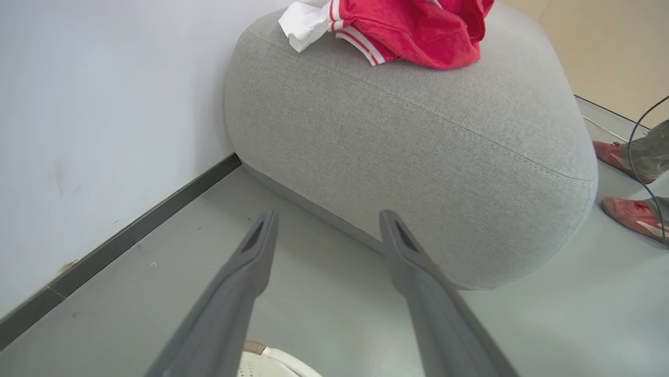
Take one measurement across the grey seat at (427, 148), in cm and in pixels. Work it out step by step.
Physical size ≈ 51.7 cm
Endpoints: (238, 154), (590, 143)
Size in the image = √((590 - 238)² + (154 - 143)²) = 352 px
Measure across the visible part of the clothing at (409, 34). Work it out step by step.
Physical size ≈ 23.7 cm
Endpoints: (286, 34), (484, 34)
Size in the image = 484 - 286 = 198 px
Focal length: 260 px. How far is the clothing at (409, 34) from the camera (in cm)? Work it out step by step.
Depth = focal length × physical size / size in the image = 260 × 23.7 / 198 = 31.1 cm
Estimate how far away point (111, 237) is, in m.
0.40
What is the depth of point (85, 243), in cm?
36.8
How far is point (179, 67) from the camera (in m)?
0.37
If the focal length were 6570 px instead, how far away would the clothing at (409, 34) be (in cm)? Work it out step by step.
Depth = focal length × physical size / size in the image = 6570 × 23.7 / 198 = 786.4 cm
